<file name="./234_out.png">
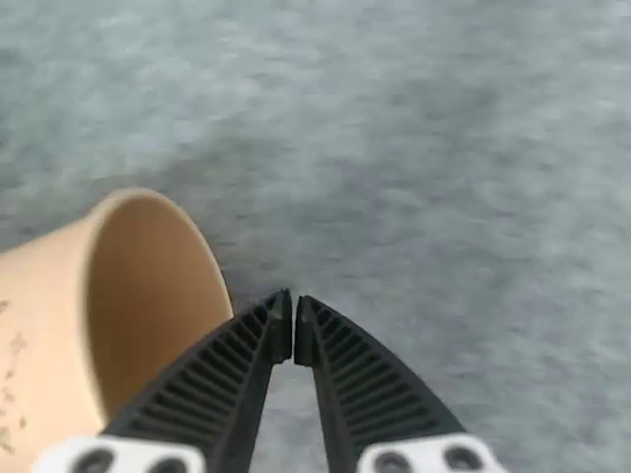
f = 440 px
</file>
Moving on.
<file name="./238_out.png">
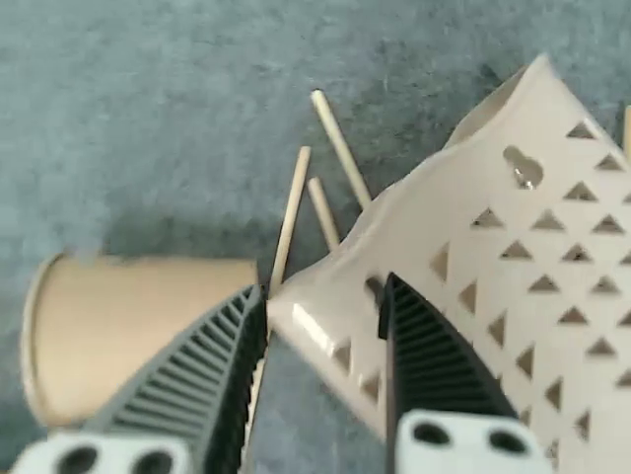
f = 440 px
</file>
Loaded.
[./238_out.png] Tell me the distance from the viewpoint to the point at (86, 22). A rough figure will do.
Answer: About 25 centimetres
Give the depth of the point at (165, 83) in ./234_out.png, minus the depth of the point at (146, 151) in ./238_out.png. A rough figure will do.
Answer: -9 centimetres
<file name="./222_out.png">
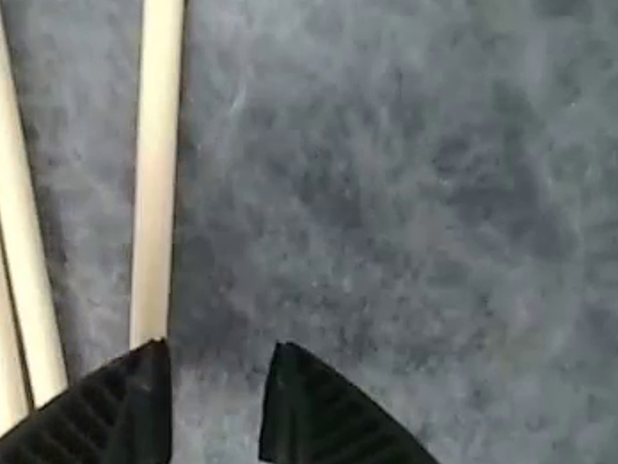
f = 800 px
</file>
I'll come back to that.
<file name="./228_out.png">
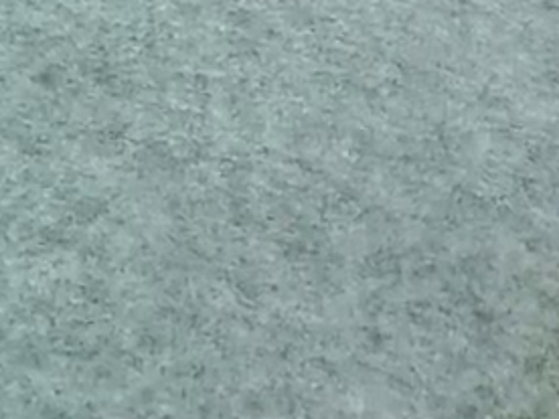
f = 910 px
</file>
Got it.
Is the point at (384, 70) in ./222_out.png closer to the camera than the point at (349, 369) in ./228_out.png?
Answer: Yes
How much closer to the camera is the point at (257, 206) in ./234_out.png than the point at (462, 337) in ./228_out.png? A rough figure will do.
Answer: 9 centimetres
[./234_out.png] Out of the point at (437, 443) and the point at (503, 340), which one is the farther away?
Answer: The point at (503, 340)
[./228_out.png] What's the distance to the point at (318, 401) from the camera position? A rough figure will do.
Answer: About 23 centimetres
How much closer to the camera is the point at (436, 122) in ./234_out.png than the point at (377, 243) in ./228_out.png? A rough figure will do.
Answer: 11 centimetres
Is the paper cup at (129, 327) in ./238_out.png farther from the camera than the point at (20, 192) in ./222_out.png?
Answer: Yes
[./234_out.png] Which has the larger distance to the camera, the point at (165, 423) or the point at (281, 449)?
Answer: The point at (281, 449)
